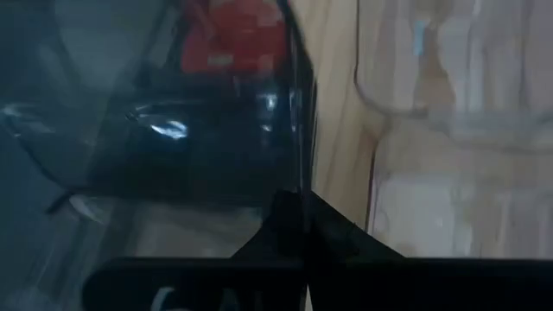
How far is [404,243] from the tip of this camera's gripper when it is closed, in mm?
194

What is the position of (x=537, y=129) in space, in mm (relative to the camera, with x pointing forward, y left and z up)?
(257, -240, 27)

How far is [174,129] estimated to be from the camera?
0.285m

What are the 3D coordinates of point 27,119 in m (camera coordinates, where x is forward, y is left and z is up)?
(0.297, 0.269, 0.041)

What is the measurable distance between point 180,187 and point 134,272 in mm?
262

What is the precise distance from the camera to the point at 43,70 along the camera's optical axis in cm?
30.5

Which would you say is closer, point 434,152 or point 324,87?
point 434,152

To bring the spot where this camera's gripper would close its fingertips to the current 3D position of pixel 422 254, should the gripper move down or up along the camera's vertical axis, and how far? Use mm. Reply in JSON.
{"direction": "down", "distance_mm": 69}

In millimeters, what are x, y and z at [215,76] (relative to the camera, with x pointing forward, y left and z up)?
(290, 65, 85)

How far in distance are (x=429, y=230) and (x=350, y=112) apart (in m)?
0.141

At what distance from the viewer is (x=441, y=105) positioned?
284mm

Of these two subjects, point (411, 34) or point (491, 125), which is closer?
point (491, 125)

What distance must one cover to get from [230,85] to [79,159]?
17.8 centimetres

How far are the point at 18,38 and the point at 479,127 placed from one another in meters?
0.496

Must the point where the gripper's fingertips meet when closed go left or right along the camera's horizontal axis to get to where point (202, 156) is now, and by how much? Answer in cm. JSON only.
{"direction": "left", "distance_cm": 8.6}

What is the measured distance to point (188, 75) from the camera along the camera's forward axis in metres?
0.295

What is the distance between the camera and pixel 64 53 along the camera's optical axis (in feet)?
1.014

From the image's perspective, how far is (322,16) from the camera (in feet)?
1.150

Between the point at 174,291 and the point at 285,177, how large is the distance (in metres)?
0.232

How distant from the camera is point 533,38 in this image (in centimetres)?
27.8

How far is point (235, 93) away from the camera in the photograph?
0.282 m

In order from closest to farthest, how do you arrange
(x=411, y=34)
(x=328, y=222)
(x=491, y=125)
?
(x=328, y=222), (x=491, y=125), (x=411, y=34)

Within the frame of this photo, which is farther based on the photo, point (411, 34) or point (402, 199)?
point (411, 34)

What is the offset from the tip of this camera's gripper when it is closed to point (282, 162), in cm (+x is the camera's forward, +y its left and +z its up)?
(15.9, 0.7, 1.5)

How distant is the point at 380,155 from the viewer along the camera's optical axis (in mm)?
287

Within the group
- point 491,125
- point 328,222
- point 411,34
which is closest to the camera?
point 328,222

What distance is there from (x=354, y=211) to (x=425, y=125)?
0.113 meters
